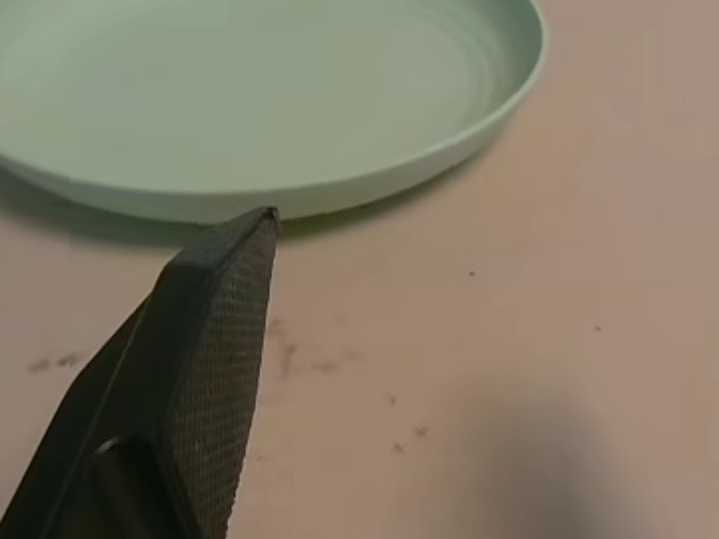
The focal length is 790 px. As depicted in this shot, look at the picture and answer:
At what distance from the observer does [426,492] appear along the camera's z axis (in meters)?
0.155

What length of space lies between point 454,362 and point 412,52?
0.440 ft

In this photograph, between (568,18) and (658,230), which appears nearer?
(658,230)

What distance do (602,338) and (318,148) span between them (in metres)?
0.098

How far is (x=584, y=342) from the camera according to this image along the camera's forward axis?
0.181 meters

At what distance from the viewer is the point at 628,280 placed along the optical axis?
0.195 m

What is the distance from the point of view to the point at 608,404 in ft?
0.553

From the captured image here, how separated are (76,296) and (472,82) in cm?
13.6

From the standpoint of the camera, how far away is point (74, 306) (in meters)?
0.192

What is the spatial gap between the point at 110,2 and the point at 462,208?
0.548ft

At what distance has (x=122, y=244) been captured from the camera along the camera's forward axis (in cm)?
20.7

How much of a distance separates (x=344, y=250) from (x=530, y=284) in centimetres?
4.8

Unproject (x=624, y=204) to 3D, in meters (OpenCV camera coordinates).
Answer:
(0.075, -0.018, 0.216)

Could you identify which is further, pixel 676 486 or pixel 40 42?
pixel 40 42

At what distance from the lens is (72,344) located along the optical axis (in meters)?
0.184

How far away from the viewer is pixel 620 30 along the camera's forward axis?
29.1cm

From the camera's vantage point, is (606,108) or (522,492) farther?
(606,108)

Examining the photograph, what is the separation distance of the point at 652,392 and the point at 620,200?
6.7cm

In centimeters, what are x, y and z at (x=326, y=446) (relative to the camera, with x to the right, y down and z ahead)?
(-0.6, 3.5, 16.3)

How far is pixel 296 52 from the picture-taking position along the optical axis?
10.70 inches

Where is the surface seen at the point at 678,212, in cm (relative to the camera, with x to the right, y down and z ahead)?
(9.0, -1.6, 21.4)
